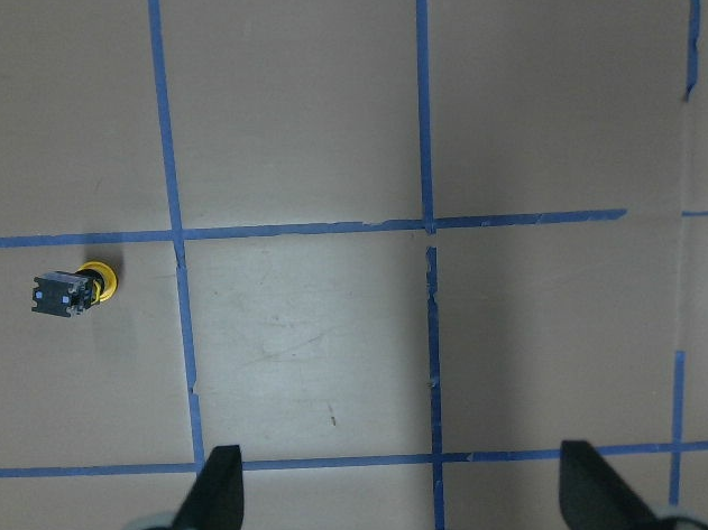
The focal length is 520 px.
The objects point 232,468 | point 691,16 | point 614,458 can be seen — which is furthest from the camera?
point 614,458

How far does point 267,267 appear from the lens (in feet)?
1.651

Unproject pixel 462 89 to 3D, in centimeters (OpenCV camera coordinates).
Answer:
(10.0, -16.2, 47.7)

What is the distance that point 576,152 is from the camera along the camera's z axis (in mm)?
484

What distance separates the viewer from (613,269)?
0.499 meters

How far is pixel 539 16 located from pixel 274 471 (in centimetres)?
50.6

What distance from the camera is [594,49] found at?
47.1 cm

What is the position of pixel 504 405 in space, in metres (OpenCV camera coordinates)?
(0.150, 0.140, 0.520)

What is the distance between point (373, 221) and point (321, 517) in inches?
12.27

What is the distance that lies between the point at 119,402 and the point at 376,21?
17.51 inches

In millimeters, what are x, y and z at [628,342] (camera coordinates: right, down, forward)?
(270, 76, 508)

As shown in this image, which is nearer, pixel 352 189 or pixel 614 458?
pixel 352 189

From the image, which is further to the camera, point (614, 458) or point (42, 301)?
point (614, 458)

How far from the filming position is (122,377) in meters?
0.521

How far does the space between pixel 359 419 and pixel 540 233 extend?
255 millimetres

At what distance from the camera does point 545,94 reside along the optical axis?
477mm

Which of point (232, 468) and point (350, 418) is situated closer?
point (232, 468)

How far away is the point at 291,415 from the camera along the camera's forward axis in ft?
1.721

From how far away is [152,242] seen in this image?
0.501m

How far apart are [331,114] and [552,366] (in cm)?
32.5

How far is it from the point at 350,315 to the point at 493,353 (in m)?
0.145

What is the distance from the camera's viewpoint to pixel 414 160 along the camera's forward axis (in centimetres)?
48.7

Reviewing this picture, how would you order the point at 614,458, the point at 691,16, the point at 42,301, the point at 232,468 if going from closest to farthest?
1. the point at 232,468
2. the point at 42,301
3. the point at 691,16
4. the point at 614,458
